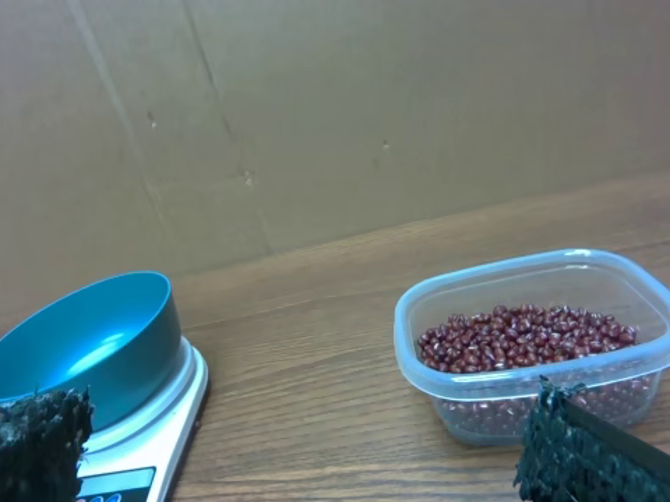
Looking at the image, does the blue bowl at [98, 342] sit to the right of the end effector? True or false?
false
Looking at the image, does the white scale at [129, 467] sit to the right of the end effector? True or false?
false
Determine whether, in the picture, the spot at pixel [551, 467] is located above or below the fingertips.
below
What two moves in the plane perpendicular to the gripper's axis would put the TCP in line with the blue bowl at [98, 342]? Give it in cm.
left 21.4, down 20.1
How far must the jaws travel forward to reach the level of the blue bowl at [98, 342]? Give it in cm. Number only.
29.8
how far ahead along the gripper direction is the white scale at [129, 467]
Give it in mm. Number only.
160
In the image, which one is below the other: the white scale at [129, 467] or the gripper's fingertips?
the white scale at [129, 467]
